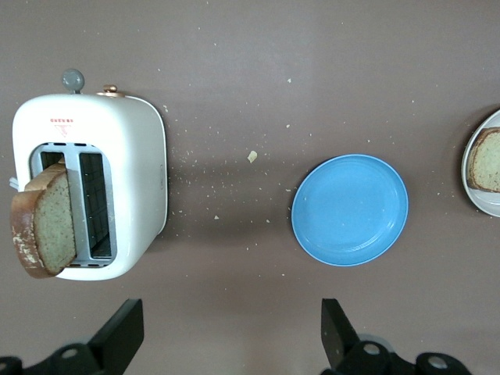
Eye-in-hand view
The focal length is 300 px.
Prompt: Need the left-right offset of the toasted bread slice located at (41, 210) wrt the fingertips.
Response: 19.5 centimeters to the left.

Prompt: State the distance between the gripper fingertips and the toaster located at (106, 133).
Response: 25.1 centimeters.

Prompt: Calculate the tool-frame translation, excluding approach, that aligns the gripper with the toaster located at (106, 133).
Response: 14.7 centimeters to the left, then 11.0 centimeters up.

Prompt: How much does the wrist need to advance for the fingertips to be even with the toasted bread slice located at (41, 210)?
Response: 12.9 centimeters.

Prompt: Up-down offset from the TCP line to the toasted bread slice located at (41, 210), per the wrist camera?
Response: 3.2 centimeters up.

